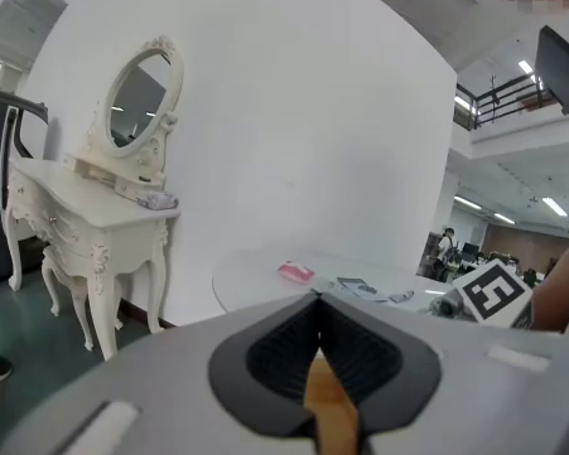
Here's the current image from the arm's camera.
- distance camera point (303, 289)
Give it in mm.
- Estimated at 489 mm.
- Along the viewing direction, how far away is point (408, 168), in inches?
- I'd say 30.3 in.
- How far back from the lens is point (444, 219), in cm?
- It's about 326.3 cm away.
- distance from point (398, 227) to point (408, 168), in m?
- ~0.301 m
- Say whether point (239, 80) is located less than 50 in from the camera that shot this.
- Yep.
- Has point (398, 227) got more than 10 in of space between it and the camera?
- Yep.
